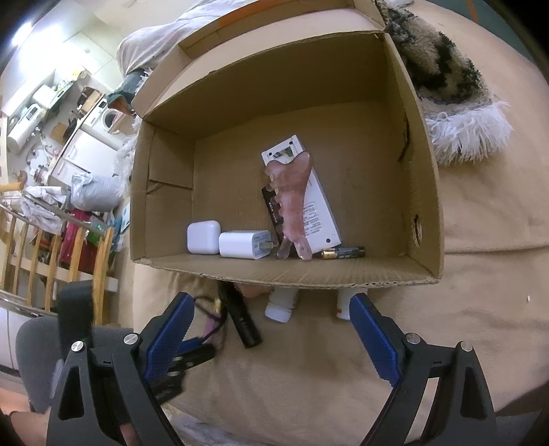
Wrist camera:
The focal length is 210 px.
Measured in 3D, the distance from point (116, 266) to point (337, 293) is 66 inches.
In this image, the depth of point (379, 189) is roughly 7 inches.
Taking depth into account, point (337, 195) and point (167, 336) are 7 inches apart.
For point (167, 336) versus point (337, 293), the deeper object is point (337, 293).
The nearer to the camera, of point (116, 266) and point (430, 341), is point (430, 341).
